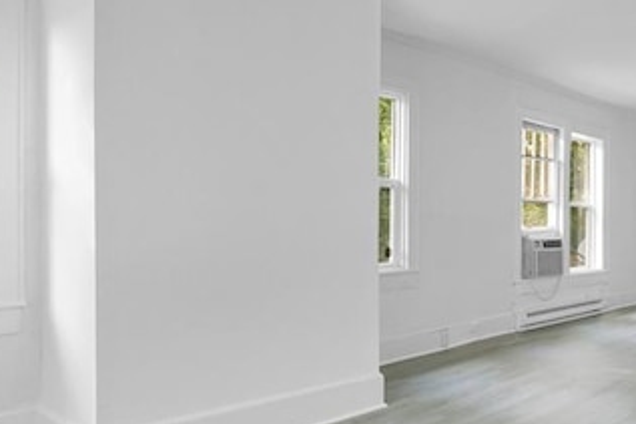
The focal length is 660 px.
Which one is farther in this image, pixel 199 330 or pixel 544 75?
pixel 544 75

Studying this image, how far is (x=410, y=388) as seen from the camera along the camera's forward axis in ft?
14.2

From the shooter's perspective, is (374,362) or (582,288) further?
(582,288)

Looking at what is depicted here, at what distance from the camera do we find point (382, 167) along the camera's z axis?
203 inches

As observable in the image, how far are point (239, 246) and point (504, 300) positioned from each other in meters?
3.58

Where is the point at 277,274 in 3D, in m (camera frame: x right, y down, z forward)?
(-0.19, 0.32, 3.51)

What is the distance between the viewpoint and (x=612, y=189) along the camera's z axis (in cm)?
767

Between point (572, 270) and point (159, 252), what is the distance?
17.9 ft

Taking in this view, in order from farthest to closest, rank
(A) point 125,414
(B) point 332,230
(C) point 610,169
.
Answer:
(C) point 610,169
(B) point 332,230
(A) point 125,414

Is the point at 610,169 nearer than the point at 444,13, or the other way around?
the point at 444,13

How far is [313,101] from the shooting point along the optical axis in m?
3.67

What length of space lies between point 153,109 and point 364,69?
53.1 inches

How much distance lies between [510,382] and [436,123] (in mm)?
2227

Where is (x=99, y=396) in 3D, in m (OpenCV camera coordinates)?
(-0.90, 0.78, 2.97)

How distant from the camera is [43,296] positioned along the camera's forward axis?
3.43 metres

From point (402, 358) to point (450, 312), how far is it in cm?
69

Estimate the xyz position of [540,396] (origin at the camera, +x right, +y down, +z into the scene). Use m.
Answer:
(1.42, 1.17, 4.02)

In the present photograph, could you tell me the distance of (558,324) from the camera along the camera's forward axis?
6657mm

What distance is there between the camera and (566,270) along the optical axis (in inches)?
271

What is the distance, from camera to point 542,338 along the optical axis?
5.91 m

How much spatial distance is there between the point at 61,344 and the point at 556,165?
5.36 meters

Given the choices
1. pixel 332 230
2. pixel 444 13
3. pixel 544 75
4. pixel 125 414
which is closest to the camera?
pixel 125 414

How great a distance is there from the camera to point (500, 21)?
4.68 m
